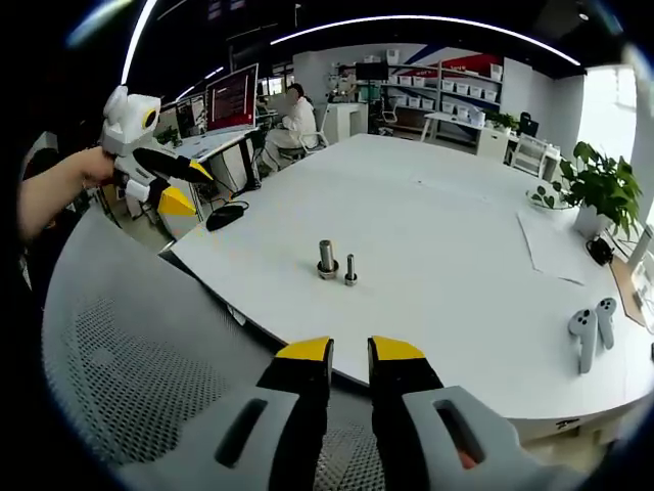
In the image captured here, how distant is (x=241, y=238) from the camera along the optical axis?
464mm

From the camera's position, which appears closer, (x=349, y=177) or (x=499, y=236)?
(x=499, y=236)

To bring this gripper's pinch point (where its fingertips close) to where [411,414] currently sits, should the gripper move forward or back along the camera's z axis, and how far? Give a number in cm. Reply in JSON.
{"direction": "back", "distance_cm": 8.0}

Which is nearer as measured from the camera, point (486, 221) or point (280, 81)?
point (486, 221)

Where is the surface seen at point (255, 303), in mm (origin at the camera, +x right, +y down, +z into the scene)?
(-140, 96, 328)

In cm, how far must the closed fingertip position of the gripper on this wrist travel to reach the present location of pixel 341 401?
15.7

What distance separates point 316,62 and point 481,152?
4799 millimetres

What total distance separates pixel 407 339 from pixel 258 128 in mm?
770

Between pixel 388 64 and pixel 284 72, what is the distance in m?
2.813

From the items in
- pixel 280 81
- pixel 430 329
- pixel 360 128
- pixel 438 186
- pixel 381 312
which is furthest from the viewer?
pixel 280 81

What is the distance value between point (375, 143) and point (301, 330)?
1012 mm

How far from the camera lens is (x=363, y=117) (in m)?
3.727

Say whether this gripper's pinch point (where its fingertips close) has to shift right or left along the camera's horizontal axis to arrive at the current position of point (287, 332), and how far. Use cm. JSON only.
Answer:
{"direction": "left", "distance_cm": 8.8}

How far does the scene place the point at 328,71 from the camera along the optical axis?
166.45 inches

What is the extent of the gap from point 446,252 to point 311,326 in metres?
0.292

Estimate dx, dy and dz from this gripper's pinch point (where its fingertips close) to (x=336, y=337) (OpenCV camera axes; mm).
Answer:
(-17, 72, 153)

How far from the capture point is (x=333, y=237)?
44.6 centimetres

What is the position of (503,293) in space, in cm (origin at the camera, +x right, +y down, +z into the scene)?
(29.6, 8.8, 30.6)

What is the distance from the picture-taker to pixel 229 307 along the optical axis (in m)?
0.327

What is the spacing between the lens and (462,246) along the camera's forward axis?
0.408m

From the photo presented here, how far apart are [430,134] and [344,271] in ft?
17.095

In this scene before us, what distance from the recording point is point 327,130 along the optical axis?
3.204 metres

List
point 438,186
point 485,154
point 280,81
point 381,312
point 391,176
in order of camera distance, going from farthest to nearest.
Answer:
point 280,81 → point 485,154 → point 391,176 → point 438,186 → point 381,312

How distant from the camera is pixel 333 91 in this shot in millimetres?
4166

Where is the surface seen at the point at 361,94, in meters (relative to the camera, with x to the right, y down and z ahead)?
(0.414, -3.048, 3.610)

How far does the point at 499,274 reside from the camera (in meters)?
0.340

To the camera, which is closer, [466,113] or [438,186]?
[438,186]
